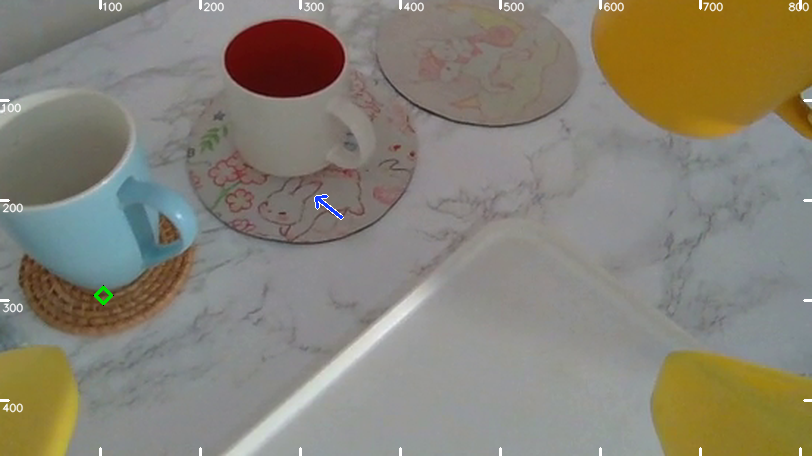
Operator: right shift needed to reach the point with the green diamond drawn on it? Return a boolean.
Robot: false
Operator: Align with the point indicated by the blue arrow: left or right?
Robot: left
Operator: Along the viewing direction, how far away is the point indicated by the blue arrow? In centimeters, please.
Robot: ~40.9 cm
